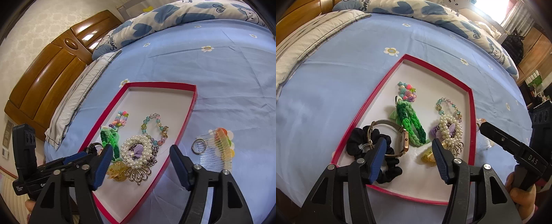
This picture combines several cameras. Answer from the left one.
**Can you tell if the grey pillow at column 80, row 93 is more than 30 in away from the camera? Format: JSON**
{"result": false}

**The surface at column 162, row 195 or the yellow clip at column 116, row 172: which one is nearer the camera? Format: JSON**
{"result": "surface at column 162, row 195"}

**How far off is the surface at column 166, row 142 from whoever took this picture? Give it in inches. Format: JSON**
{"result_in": 6.9}

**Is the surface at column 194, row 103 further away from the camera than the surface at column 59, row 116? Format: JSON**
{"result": false}

